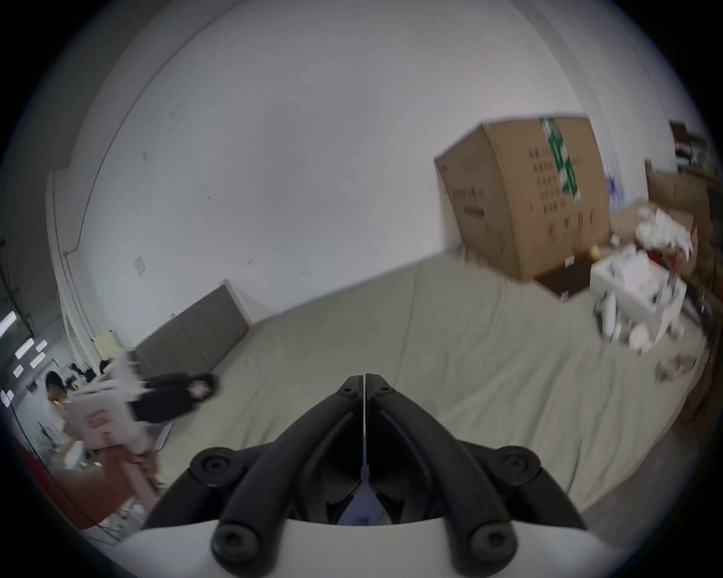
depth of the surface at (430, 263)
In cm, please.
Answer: 104.4 cm
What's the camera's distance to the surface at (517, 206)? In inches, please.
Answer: 19.0 in
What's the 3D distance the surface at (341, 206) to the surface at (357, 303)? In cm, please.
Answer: 54.2 cm
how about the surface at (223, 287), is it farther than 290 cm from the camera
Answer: No
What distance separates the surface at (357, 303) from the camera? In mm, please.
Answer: 973 mm
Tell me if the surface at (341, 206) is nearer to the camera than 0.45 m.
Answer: No
